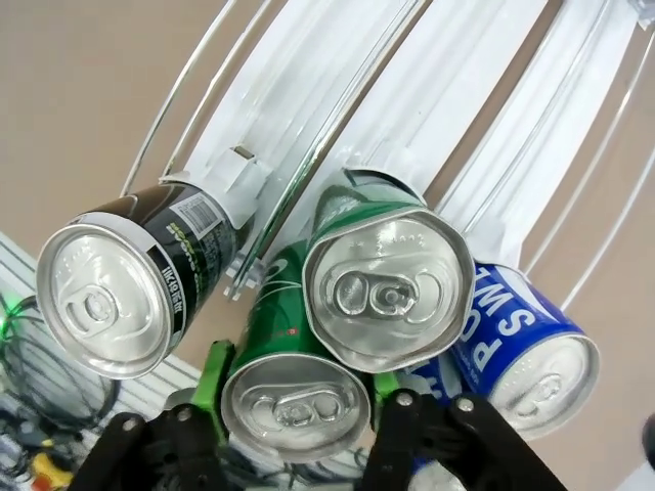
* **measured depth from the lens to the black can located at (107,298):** 0.097 m
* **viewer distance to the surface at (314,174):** 0.222 m
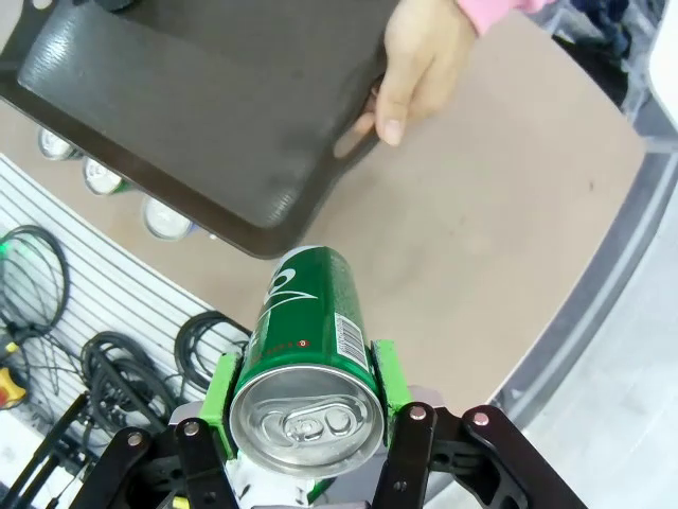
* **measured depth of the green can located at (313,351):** 0.111 m
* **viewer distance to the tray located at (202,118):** 0.299 m
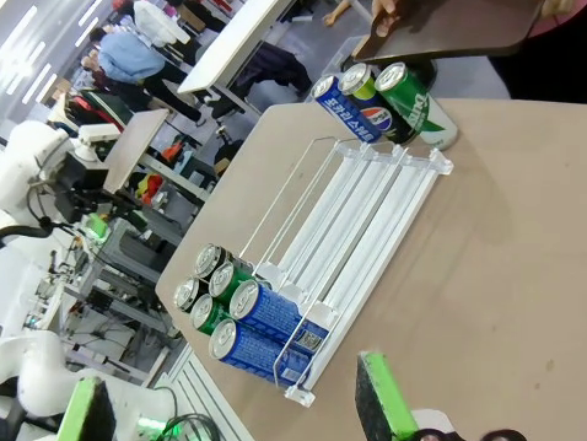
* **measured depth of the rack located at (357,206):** 0.680 m
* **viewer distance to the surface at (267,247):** 0.828 m
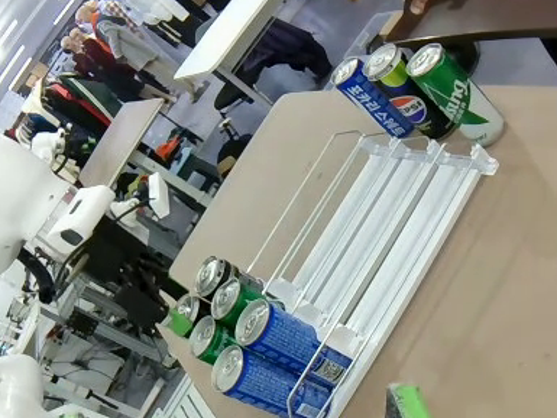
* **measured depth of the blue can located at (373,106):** 0.710 m
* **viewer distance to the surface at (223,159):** 2.957 m
